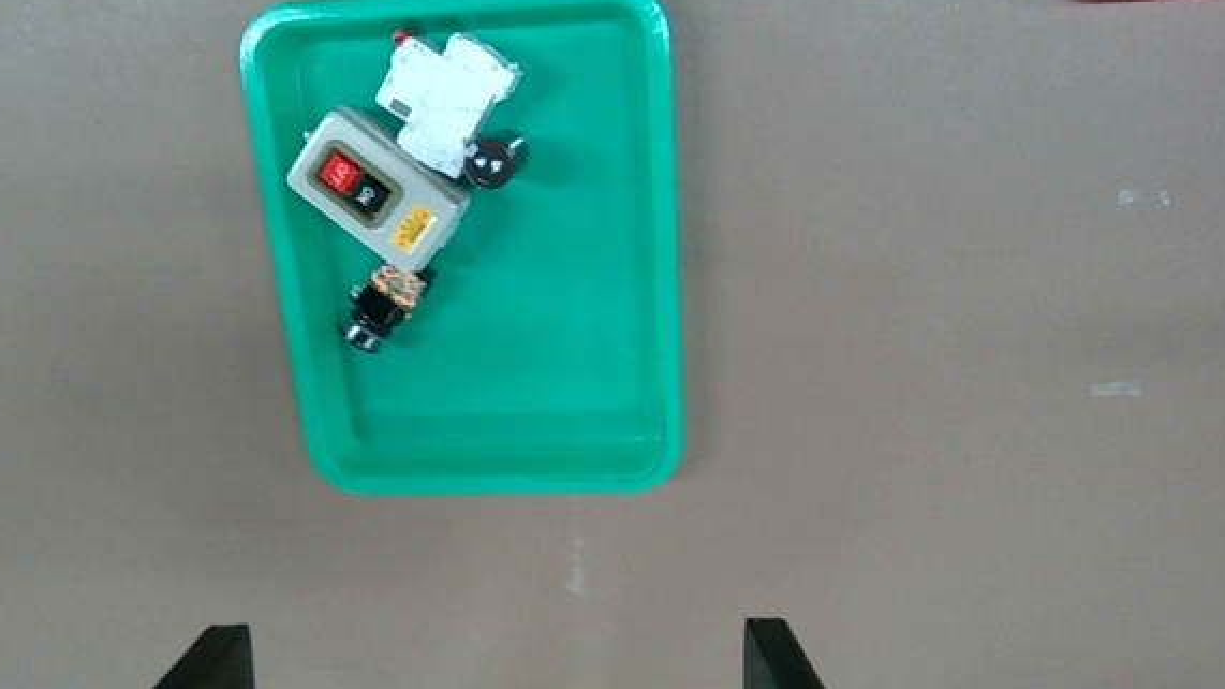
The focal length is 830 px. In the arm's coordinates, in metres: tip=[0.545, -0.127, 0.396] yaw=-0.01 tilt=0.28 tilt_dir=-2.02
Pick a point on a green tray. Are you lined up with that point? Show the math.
Green tray: at (593, 226)
Going straight down, the gripper lands at: (612, 214)
Gap right in the image ≈ -0.013 m
Gap up in the image ≈ -0.008 m
Image right, in the arm's axes = (cos(yaw), sin(yaw)) = (cos(-0.01), sin(-0.01)) = (1.000, -0.010)
Image up, in the arm's axes = (-sin(yaw), cos(yaw)) = (0.010, 1.000)
Move = gap right × image right + gap up × image up = -0.013 × (1.000, -0.010) + (-0.008) × (0.010, 1.000) = (-0.013, -0.008) m
Goal = tip + move = (0.545, -0.127) + (-0.013, -0.008) = (0.532, -0.135) m
Distance to move = √((-0.013)² + (-0.008)²) = 0.015 m
Lined up (within 0.02 m)? 0.015 < 0.02, so yes
